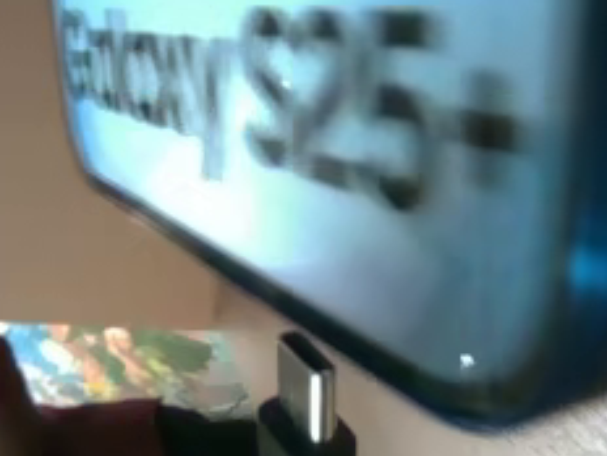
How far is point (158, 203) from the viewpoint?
7.4 cm

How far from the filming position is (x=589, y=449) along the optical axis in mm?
320

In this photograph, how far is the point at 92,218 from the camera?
88.5 centimetres

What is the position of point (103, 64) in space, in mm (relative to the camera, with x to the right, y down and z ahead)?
(-19, -15, 81)

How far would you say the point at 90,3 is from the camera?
0.265ft

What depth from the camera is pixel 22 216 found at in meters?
0.869

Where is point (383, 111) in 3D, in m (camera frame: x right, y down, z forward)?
(0.004, -0.006, 0.042)

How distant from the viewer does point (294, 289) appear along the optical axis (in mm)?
54

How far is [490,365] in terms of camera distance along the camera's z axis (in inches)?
1.47

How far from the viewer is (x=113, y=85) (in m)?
0.079

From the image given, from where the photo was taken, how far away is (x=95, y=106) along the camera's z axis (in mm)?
85

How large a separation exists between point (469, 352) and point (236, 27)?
0.027 m

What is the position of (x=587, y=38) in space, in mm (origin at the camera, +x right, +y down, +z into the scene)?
(10, -7, 31)

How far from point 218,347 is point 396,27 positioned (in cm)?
90.2

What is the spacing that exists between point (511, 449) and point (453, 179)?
35.8 cm
